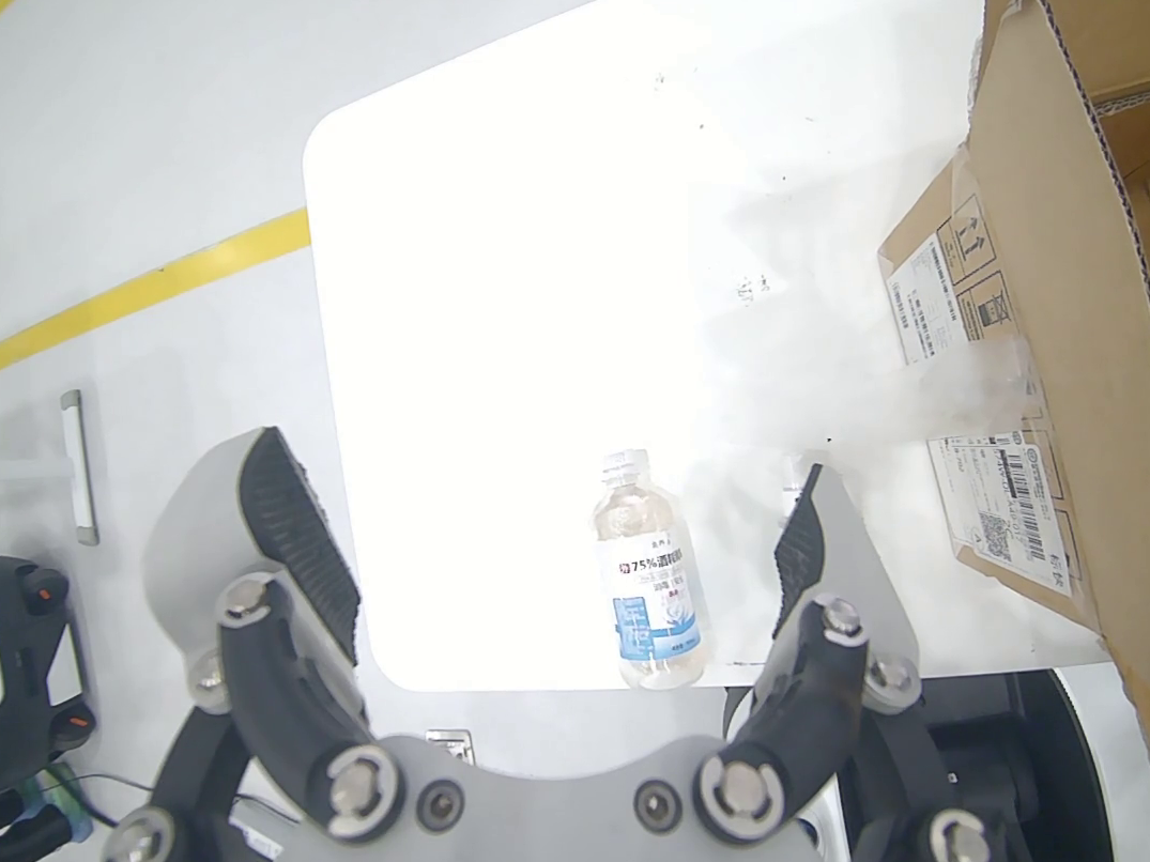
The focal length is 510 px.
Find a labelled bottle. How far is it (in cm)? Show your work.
Pixel: (645, 573)
Edges: (620, 450), (673, 687)
Apparent size = sqrt((673 - 620)^2 + (687 - 450)^2) = 243 px
True size ≈ 17.8 cm
Distance = focal length * true size / apparent size = 510 * 17.8 / 243 = 37.4 cm
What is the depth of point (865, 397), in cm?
38.0
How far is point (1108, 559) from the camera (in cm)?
18.5
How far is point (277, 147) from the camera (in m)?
1.337
